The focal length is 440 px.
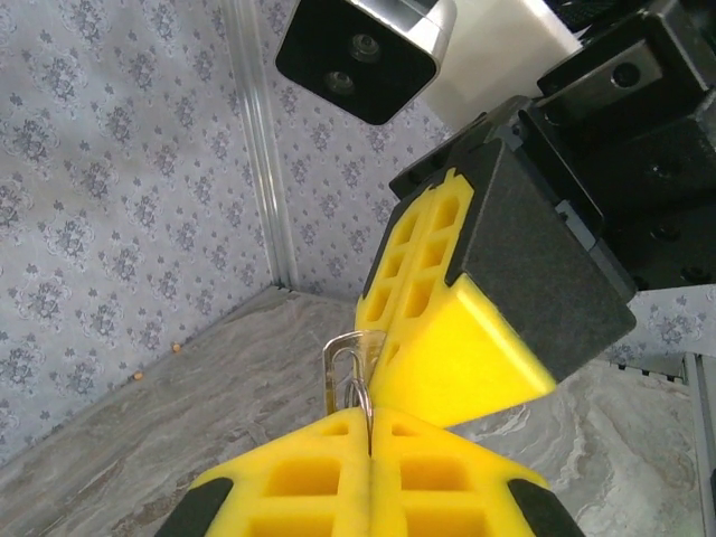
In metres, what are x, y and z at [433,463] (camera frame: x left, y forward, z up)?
(-0.011, 0.070, -0.031)

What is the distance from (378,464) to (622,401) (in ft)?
1.96

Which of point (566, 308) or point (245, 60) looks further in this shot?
point (245, 60)

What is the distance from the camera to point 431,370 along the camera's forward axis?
9.7 centimetres

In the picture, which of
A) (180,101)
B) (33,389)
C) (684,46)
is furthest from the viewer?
(180,101)

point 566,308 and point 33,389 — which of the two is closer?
point 566,308

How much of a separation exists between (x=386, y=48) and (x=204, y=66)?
0.72 m

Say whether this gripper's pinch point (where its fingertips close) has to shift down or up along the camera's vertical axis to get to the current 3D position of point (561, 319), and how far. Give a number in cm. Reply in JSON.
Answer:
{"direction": "up", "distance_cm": 2.3}

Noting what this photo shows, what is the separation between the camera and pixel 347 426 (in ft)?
0.27

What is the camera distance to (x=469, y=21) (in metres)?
0.12

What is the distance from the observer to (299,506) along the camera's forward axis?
0.188 ft

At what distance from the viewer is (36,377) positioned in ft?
1.88

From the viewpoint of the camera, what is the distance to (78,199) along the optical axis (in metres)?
0.59

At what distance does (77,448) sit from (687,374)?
80.8cm

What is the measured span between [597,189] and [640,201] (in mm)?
11

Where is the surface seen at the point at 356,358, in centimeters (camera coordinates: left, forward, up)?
(0.2, 10.9, -2.2)

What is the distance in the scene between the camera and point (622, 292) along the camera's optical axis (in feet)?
0.39

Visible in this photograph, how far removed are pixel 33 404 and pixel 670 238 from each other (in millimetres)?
719

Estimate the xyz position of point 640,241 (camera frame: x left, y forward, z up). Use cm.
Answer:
(-7.4, 11.7, 0.8)

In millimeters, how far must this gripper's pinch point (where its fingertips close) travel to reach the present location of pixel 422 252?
46

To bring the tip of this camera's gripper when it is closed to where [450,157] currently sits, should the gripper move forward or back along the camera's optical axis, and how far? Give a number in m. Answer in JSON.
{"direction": "forward", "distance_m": 0.032}

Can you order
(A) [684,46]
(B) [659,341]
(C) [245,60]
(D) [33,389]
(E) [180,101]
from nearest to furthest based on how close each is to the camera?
1. (A) [684,46]
2. (D) [33,389]
3. (B) [659,341]
4. (E) [180,101]
5. (C) [245,60]

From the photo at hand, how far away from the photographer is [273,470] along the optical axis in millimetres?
67

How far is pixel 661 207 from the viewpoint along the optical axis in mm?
109

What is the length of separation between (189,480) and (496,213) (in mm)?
521

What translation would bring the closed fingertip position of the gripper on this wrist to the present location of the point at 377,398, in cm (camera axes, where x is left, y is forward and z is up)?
(-0.2, 0.9, 0.5)

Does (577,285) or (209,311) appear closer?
(577,285)
